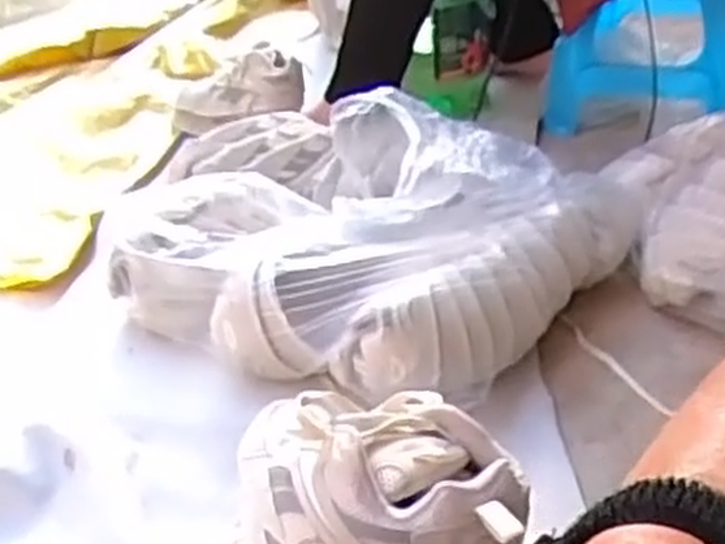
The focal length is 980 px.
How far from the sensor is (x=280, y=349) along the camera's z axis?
1.090 metres

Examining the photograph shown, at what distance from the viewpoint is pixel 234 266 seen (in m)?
1.145

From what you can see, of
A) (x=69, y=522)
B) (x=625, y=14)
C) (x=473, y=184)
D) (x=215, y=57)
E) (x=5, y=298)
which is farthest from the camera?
(x=215, y=57)

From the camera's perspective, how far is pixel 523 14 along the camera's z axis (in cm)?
159.2

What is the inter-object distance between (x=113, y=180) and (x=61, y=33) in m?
0.921

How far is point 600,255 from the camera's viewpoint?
1234mm

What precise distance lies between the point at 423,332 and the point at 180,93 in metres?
1.010

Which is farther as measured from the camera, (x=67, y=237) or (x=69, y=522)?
(x=67, y=237)

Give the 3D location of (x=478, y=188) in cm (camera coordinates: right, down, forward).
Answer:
(12.8, -9.2, 111.5)

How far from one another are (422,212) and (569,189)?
19.4 cm

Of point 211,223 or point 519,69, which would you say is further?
point 519,69

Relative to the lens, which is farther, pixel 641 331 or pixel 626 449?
pixel 641 331

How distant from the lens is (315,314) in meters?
1.090

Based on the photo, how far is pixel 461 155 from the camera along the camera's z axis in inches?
45.29

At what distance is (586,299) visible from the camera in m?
1.211

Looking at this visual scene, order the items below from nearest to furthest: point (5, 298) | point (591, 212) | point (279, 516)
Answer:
1. point (279, 516)
2. point (591, 212)
3. point (5, 298)

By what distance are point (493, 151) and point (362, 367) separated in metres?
0.328

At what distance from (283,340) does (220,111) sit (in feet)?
2.459

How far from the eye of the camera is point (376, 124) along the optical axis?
4.141ft

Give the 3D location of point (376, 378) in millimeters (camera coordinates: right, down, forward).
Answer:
(15, 109, 1009)

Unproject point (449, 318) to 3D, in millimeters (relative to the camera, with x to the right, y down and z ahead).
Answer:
(90, 49, 1026)

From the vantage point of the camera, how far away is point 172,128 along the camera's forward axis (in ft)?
5.932
